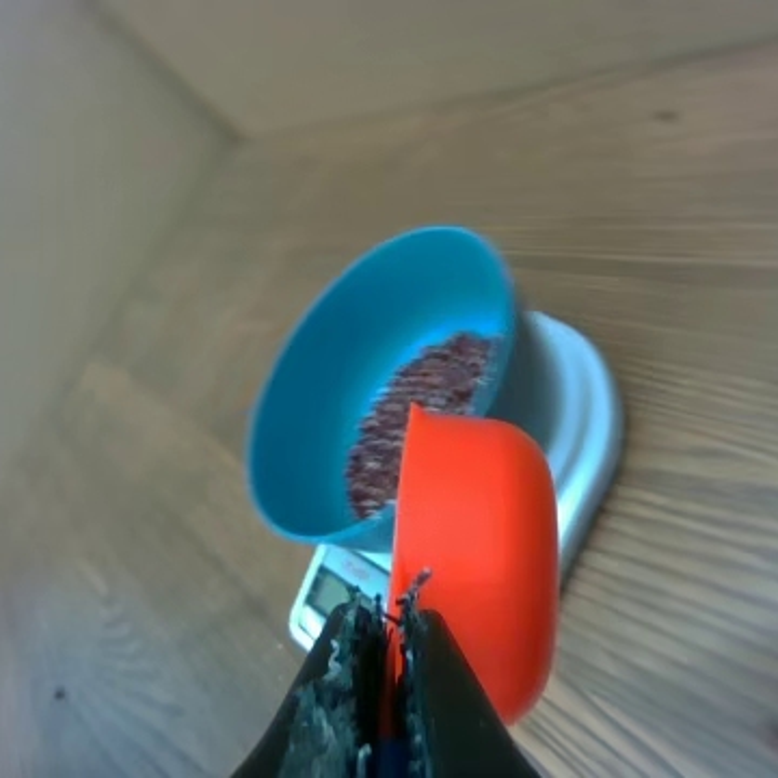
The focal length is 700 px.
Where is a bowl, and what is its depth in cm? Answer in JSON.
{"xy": [426, 290], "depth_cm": 39.1}
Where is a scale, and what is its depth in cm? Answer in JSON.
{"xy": [562, 400], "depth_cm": 32.8}
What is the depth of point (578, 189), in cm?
46.6
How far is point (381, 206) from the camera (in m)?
0.640
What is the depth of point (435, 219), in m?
0.565
